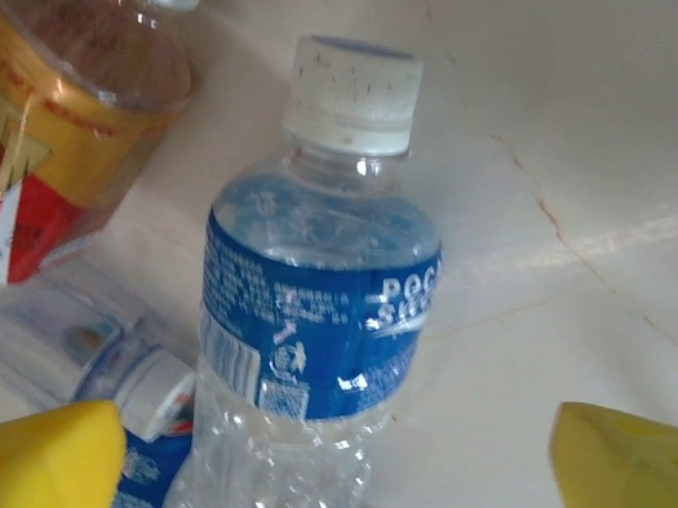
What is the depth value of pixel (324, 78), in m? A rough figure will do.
0.11

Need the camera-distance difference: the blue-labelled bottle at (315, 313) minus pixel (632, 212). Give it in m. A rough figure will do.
-0.03

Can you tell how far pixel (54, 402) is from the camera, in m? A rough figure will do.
0.19

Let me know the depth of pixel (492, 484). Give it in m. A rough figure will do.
0.20

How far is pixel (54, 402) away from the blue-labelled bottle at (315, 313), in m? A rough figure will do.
0.13

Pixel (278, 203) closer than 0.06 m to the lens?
No.

